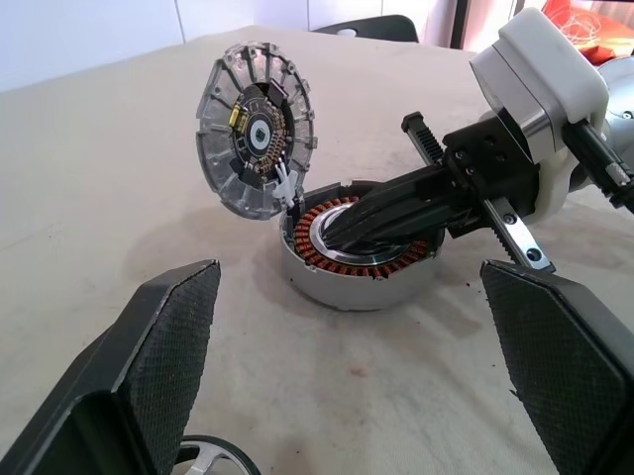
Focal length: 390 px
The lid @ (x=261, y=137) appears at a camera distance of 17.6 cm.
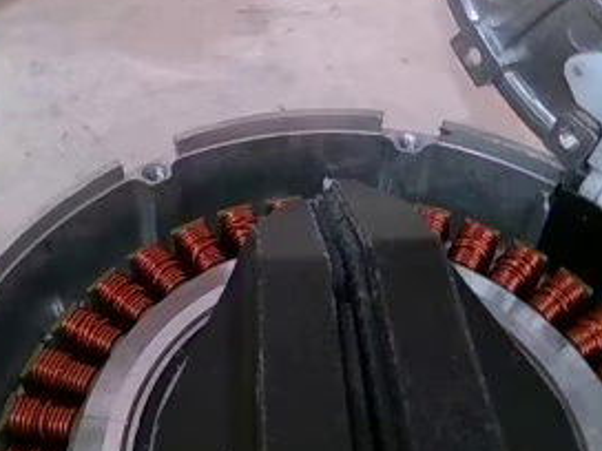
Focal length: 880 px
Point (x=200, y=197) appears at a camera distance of 12.5 cm.
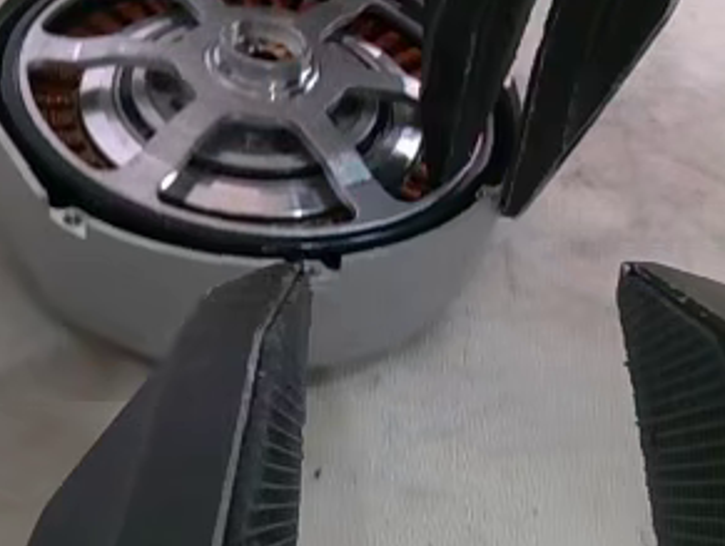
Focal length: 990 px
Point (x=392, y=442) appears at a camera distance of 13.8 cm.
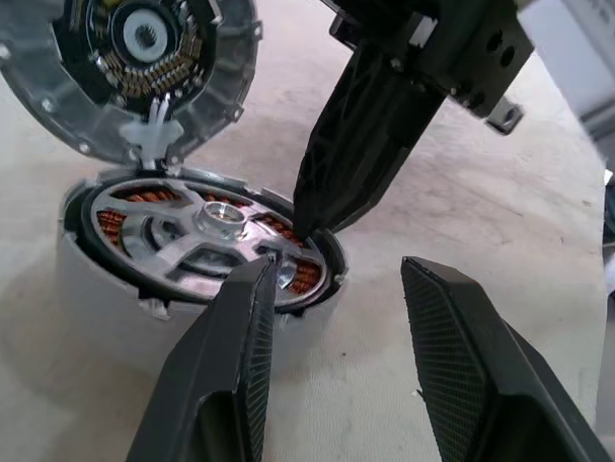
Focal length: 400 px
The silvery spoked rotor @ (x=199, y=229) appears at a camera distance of 12.7 cm.
